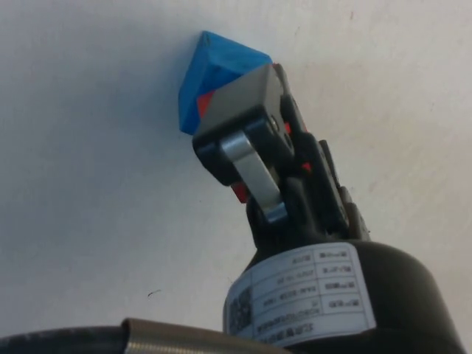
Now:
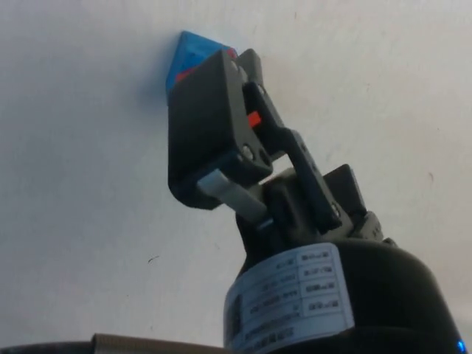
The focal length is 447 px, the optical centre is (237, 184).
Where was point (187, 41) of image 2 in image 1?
[210, 46]
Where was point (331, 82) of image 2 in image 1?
[386, 99]
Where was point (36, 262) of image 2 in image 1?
[14, 293]
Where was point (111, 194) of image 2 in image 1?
[105, 222]
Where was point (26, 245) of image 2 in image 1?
[3, 276]
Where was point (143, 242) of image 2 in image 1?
[142, 274]
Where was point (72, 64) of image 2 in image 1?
[58, 68]
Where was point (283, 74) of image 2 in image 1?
[328, 89]
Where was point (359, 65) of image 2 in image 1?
[424, 80]
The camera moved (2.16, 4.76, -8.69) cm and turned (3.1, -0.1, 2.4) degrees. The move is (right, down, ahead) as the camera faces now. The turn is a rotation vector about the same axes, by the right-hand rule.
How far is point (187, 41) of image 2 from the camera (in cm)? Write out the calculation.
Match in image 1: (210, 46)
Lens distortion: small
Without the rotation = (210, 46) rotated by (-3.1, 0.1, -2.4) degrees = (206, 73)
Disparity in y = 73 - 41 = 32 px
Pixels from centre = 73 - 184 = -111 px
Depth = (focal length * move down - pixels from centre * move ahead) / disparity = (447 * 4.76 - (-111) * (-8.69)) / 32 = (2127.72 - 964.59) / 32 = 1163.13 / 32 = 36.3 cm
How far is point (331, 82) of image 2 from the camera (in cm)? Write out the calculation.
Match in image 1: (386, 99)
Lens distortion: small
Without the rotation = (386, 99) rotated by (-3.1, 0.1, -2.4) degrees = (382, 118)
Disparity in x = 382 - 331 = 51 px
Pixels from centre = 382 - 237 = 145 px
Depth = (focal length * move right - pixels from centre * move ahead) / disparity = (447 * 2.16 - 145 * (-8.69)) / 51 = (965.52 - (-1260.05)) / 51 = 2225.57 / 51 = 43.6 cm
